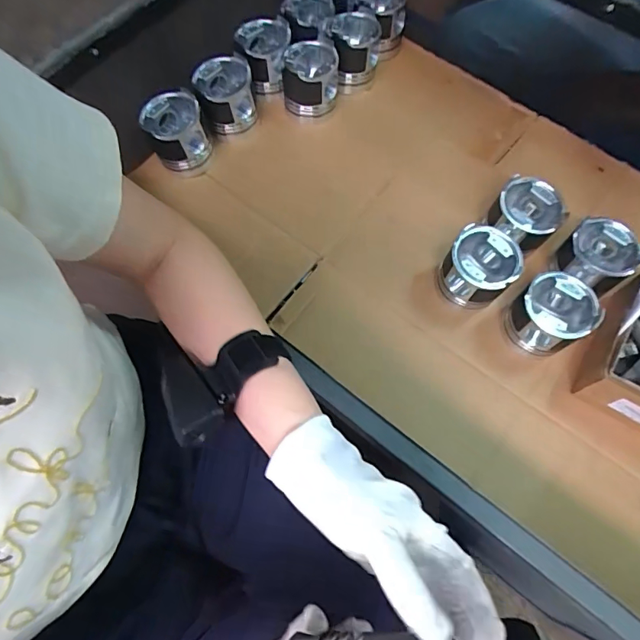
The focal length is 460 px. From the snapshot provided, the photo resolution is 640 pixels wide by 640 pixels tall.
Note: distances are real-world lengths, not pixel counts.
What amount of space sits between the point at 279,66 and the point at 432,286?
1.539 feet

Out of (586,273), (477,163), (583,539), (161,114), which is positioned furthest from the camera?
(477,163)

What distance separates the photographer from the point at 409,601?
24.0 cm

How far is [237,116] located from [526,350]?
0.608 m

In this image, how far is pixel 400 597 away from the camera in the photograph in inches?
9.55

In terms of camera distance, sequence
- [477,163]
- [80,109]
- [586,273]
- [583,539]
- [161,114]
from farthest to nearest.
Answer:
[477,163] → [161,114] → [586,273] → [583,539] → [80,109]

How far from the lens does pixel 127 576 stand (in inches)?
16.25

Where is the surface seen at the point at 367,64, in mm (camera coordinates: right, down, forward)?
(87, -467, 839)

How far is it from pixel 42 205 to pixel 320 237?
0.546m

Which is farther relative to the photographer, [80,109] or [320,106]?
[320,106]

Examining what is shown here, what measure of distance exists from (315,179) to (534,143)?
422mm

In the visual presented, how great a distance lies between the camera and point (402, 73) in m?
0.911

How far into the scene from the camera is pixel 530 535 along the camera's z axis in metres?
0.401

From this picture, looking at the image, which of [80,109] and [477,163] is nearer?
[80,109]

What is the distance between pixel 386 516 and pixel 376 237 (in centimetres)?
57.1

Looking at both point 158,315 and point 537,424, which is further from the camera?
point 537,424

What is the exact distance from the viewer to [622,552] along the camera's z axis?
60.5cm

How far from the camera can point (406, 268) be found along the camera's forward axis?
29.37 inches

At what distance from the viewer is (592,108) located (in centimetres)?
90.2

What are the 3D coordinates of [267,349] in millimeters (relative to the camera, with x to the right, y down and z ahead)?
(-39, 22, 340)

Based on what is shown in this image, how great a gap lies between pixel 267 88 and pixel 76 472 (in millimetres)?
764

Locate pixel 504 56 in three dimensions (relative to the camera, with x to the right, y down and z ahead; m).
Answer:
(0.374, -0.533, 0.929)

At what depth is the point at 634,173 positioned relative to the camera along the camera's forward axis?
82.2 centimetres
